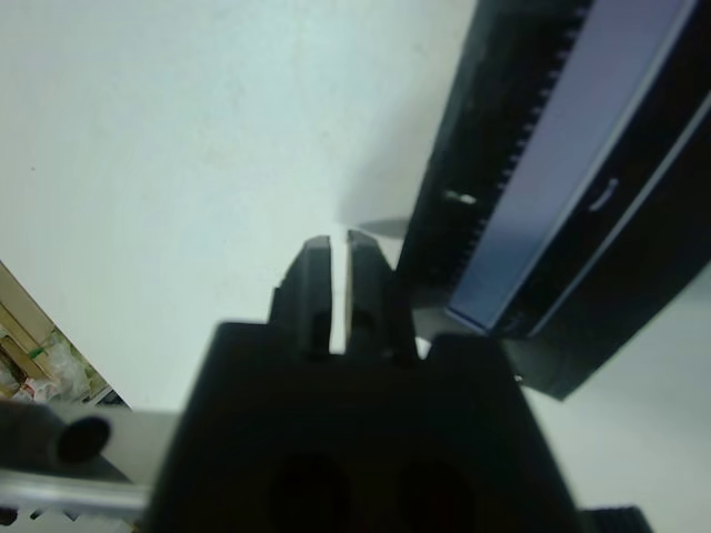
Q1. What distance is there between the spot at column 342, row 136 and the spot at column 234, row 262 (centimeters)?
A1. Approximately 9.3cm.

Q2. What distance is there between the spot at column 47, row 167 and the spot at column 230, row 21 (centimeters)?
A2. Approximately 18.2cm.

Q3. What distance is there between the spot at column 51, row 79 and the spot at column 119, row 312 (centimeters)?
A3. Approximately 19.1cm.

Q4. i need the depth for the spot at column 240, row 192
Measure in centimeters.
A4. Approximately 13.9cm.

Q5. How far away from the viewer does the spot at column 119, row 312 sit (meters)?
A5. Approximately 0.284m.

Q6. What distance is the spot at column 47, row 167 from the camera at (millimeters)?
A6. Approximately 202mm.

